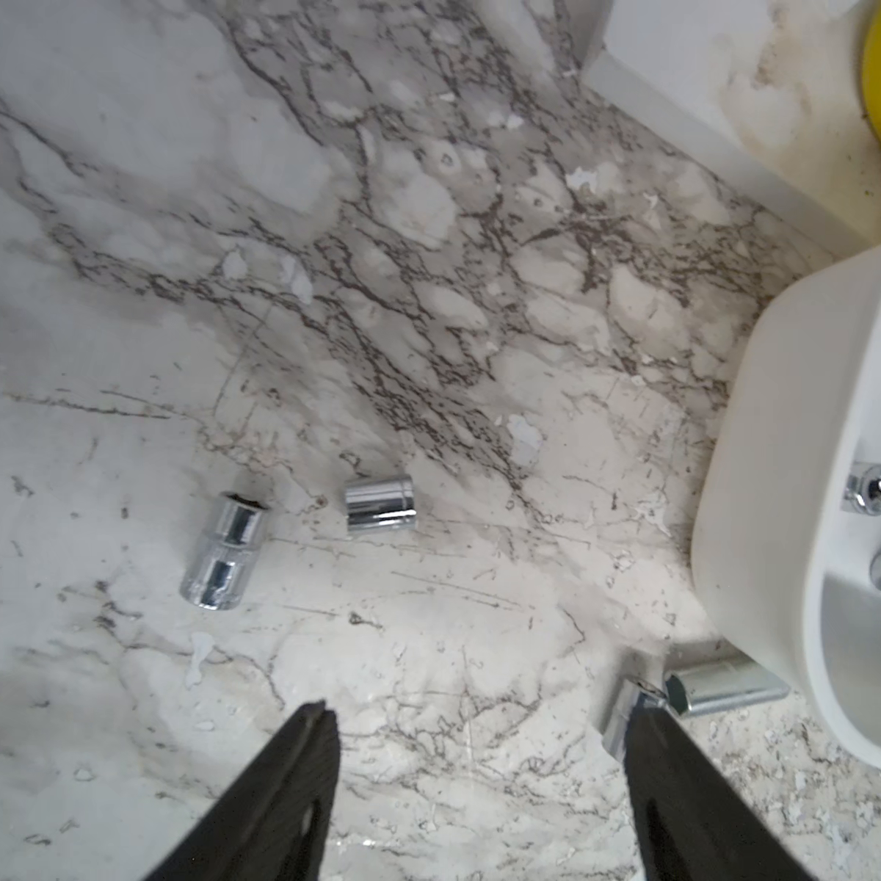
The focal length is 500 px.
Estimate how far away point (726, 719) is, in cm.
20.8
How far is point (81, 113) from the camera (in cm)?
13.9
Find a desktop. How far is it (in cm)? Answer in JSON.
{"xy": [34, 267], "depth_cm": 13.8}
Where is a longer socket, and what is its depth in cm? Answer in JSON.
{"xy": [724, 680], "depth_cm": 18.9}
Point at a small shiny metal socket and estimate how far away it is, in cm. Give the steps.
Location: (381, 502)
Edges: (345, 507), (414, 499)
Size in pixels = √((414 − 345)² + (507 − 499)²) = 69 px
True size ≈ 2.1 cm
Depth = focal length × true size ÷ size in pixels = 500 × 2.1 ÷ 69 = 15.2 cm
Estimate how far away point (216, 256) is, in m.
0.149
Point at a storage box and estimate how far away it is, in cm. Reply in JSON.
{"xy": [752, 458], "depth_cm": 16.3}
